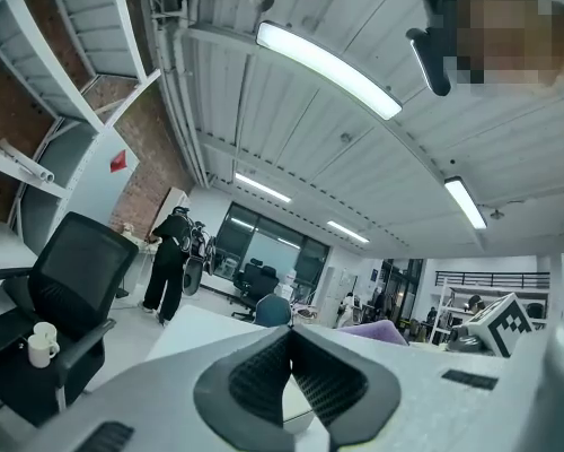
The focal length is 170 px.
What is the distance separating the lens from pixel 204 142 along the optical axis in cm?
293.9

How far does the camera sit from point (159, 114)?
6.351ft

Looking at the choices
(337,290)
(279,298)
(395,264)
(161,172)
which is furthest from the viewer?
(395,264)

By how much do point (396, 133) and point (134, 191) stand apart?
3.45 metres

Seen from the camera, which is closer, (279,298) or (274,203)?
(279,298)

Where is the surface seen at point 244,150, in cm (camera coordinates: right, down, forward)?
(-71.9, -143.8, 314.1)

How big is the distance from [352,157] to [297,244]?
3440mm

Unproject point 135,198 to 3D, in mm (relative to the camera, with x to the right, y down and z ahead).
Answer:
(-2259, -476, 2217)

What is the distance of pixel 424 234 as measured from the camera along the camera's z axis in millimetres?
3193

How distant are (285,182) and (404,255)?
4.25m

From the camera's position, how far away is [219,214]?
480.9 cm

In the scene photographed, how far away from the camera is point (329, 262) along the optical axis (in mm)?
5351

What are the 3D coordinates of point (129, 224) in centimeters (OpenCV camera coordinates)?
(-232.6, -7.8, 213.5)

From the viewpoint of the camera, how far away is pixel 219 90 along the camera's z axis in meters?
1.99

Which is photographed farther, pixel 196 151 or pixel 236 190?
pixel 236 190

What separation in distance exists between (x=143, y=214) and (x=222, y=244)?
2.43 meters

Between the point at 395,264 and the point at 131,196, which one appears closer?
the point at 131,196

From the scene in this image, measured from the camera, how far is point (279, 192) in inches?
138.35

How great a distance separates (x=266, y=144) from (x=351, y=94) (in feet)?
5.83

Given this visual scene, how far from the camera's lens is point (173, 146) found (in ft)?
8.85

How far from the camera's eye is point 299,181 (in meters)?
3.38

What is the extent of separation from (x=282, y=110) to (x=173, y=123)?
1.69 meters

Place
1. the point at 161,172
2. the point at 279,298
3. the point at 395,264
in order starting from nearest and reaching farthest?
the point at 279,298
the point at 161,172
the point at 395,264
